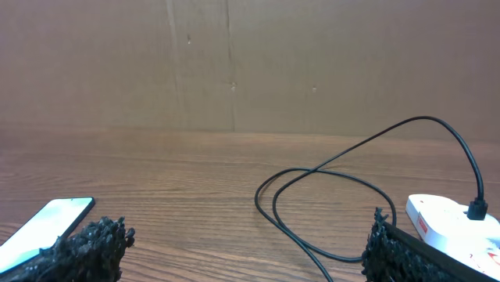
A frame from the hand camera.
Question: Is the phone sitting left or right of the fingertips?
(A) left
(B) right
Answer: A

Question: How far away along the pointing direction is the phone from the gripper fingertips?
(A) 395 mm
(B) 216 mm
Answer: B

